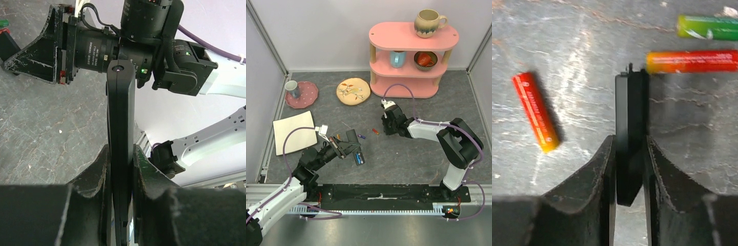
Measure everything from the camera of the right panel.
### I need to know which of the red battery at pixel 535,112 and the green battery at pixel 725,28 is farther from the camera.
The red battery

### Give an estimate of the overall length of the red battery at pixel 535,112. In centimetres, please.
4.2 cm

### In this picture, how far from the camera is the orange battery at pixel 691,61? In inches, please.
5.3 in

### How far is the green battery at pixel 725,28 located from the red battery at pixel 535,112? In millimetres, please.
101 mm

